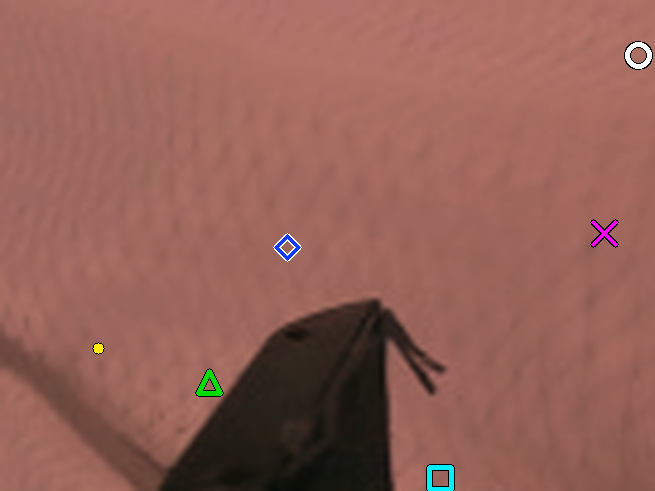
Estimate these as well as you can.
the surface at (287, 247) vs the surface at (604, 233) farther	the surface at (287, 247)
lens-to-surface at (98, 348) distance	218 millimeters
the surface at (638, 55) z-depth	195 millimeters
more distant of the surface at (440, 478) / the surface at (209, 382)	the surface at (209, 382)
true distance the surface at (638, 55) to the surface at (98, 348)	119 millimeters
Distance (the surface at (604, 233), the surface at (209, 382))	78 millimeters
